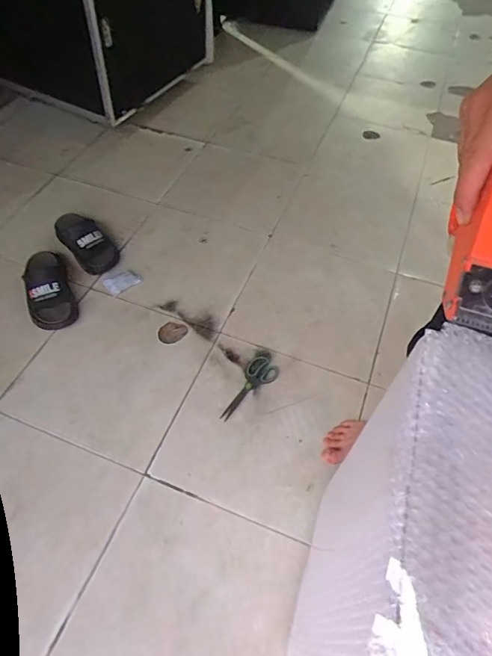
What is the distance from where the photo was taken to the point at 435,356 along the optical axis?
0.405 m

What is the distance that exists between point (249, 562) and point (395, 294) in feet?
2.590

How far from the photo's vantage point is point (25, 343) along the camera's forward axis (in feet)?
3.607

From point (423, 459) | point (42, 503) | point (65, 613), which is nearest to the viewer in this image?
point (423, 459)

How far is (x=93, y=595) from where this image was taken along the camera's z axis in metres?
0.770

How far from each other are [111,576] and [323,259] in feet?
3.149

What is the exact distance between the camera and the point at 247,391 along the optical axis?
102.5 cm

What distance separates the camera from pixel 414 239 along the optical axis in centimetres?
134.6

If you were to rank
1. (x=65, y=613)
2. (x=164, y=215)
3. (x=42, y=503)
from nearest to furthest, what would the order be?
(x=65, y=613), (x=42, y=503), (x=164, y=215)

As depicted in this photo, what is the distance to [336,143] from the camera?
5.556 feet

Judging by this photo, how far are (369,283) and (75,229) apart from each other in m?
0.859

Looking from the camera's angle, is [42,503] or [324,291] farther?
[324,291]

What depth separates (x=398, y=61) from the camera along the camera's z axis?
217.8 cm

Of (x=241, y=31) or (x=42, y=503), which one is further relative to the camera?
(x=241, y=31)

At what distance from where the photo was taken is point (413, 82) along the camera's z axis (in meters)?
2.023

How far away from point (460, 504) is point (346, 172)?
4.695ft

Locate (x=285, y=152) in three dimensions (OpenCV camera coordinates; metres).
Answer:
(0.148, -0.665, 1.608)

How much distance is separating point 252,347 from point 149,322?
286 millimetres

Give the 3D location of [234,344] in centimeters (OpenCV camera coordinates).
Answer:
(-3.0, 4.4, 110.3)

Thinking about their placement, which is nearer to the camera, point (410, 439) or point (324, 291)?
point (410, 439)

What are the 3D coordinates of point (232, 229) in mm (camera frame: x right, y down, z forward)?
(-42, -313, 1353)

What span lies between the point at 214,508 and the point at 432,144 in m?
1.587

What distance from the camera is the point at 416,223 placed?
139.8 centimetres
